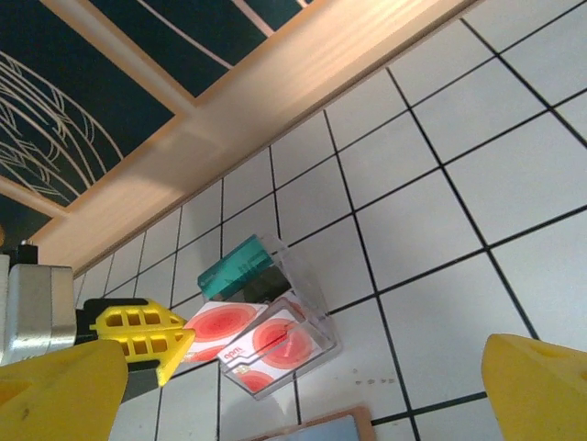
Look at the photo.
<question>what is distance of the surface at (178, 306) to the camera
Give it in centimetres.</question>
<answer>Roughly 50.4 cm.</answer>
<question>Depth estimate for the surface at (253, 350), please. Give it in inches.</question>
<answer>Estimated at 13.2 in.</answer>
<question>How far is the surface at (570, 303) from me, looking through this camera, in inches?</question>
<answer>9.5 in.</answer>
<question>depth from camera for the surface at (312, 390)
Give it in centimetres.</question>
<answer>That's 32.3 cm.</answer>
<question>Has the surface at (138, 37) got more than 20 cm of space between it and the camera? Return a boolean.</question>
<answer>True</answer>
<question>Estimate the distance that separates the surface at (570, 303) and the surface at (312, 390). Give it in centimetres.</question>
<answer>Roughly 21.1 cm in a straight line.</answer>
